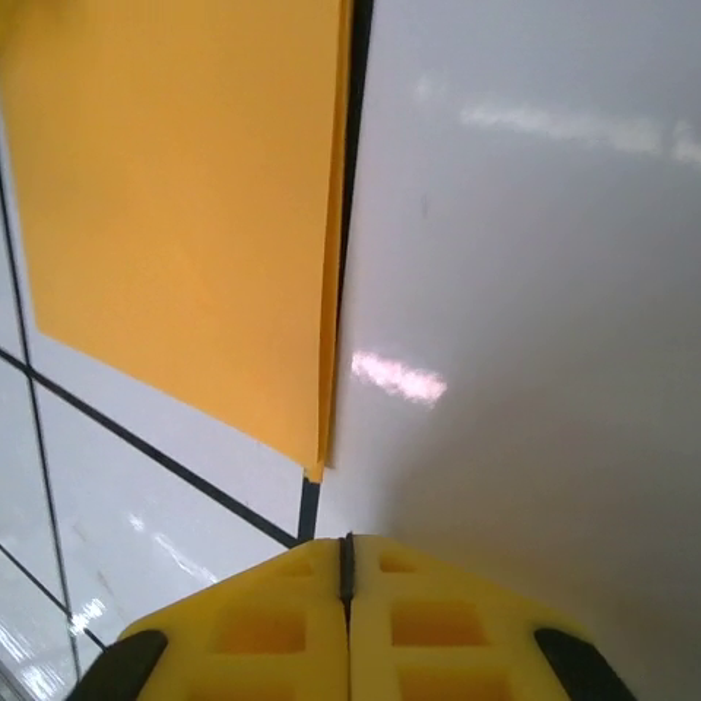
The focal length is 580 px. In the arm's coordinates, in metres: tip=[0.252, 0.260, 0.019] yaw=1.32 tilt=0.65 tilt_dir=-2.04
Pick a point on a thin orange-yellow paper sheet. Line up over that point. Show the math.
Thin orange-yellow paper sheet: at (175, 127)
Going straight down, the gripper lands at: (378, 540)
Gap right in the image ≈ -0.038 m
Gap up in the image ≈ 0.068 m
Image right, in the arm's axes = (cos(yaw), sin(yaw)) = (cos(1.32), sin(1.32)) = (0.248, 0.969)
Image up, in the arm's axes = (-sin(yaw), cos(yaw)) = (-0.969, 0.248)
Move = gap right × image right + gap up × image up = -0.038 × (0.248, 0.969) + 0.068 × (-0.969, 0.248) = (-0.075, -0.020) m
New position = tip + move = (0.252, 0.260) + (-0.075, -0.020) = (0.177, 0.240) m
Distance to move = √((-0.075)² + (-0.020)²) = 0.078 m
Lined up already (within 0.02 m)? 0.078 ≥ 0.02, so no
